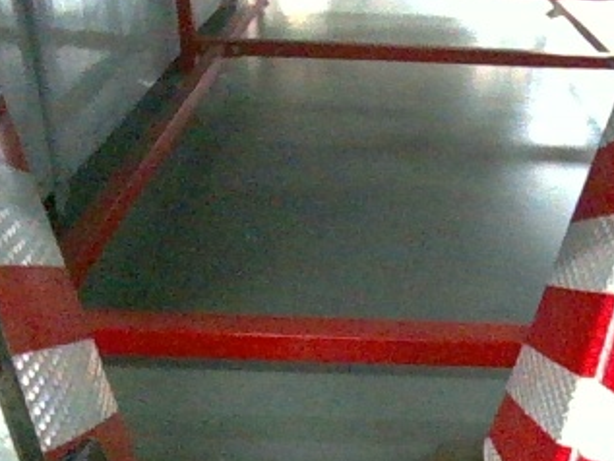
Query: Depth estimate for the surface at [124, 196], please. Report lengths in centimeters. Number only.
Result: 124.4
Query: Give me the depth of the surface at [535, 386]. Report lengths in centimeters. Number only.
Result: 63.3
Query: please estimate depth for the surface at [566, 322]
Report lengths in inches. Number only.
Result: 23.2
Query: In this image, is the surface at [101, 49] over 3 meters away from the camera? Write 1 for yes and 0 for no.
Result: 0
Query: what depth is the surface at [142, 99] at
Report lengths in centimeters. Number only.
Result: 182.1
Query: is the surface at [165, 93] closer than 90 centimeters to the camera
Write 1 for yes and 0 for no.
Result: 0
